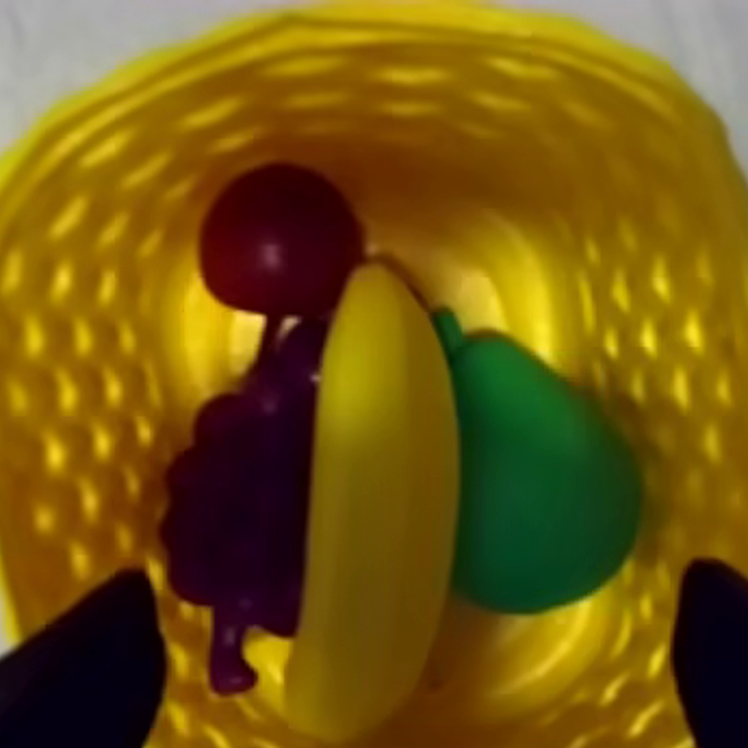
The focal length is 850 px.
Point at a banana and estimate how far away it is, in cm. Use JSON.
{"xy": [384, 460], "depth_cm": 19.7}
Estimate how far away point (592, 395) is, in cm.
26.3
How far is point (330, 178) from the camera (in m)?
0.238
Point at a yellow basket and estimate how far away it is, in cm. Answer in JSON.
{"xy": [521, 148], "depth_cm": 22.6}
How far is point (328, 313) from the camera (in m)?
0.236
